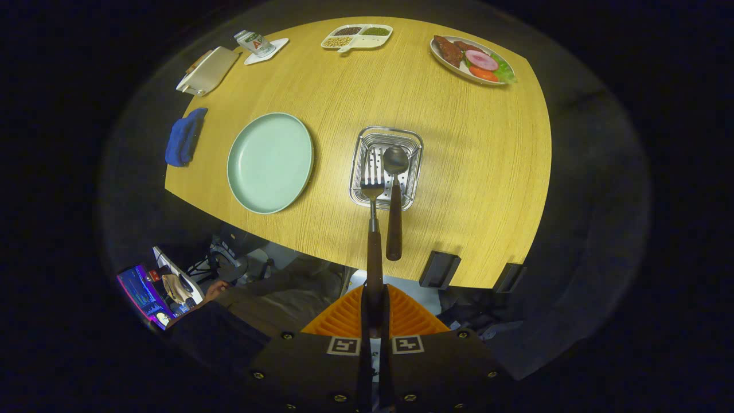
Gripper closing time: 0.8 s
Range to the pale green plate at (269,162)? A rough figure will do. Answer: 12 inches
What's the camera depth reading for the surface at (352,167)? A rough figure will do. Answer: 12 inches
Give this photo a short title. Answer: Gripper with fork over a dining table
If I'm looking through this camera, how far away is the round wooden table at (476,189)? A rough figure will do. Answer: 11 inches
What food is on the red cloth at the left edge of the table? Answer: The cloth at the left edge of the table is blue, not red, and no food can be seen on it.
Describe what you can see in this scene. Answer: A wide-angle view looks down on a light wooden table holding an empty pale green plate, a wire basket, a plate of food, a divided dish and a blue cloth. A fork with a dark handle extends from the gripper at the bottom, and a spoon lies partly in the basket. The area around the table is dark, with a lit screen at the lower left.
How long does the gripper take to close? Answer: The gripper takes 0.8 s to close.
